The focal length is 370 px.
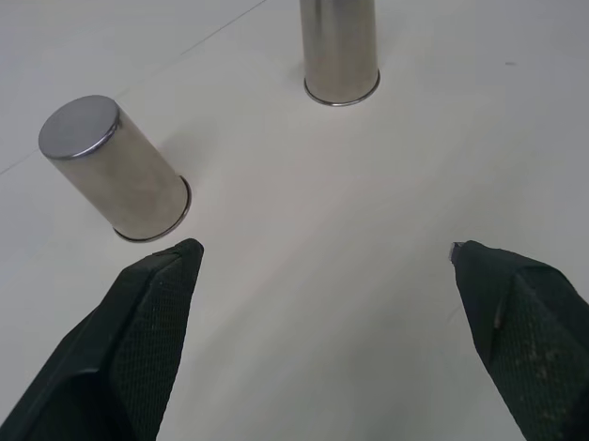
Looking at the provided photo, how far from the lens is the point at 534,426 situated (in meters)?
0.067

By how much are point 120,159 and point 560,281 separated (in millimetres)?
204

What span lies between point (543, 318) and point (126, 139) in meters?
0.203

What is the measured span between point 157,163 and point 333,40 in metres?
0.139

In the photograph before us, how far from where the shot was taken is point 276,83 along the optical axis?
11.94 inches

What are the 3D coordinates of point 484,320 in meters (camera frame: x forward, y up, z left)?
(0.083, -0.023, -0.043)

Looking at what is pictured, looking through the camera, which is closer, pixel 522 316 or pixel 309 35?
pixel 522 316

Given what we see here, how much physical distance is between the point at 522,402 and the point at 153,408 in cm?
7.0

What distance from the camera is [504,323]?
0.075 meters

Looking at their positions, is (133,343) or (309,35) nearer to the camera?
(133,343)

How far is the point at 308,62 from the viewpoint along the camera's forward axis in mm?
270

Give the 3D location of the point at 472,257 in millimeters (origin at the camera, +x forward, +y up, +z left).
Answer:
(89, -9, -43)

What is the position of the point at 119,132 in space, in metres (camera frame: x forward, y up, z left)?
(0.197, 0.047, 0.093)

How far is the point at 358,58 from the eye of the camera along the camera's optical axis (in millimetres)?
254

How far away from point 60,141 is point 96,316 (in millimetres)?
171

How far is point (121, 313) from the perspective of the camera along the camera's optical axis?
0.207ft

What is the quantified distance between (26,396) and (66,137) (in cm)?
17.8

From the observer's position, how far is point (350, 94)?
10.85 inches

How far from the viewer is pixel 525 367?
0.069 metres

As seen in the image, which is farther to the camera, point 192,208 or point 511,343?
point 192,208

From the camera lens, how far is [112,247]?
25.4 centimetres
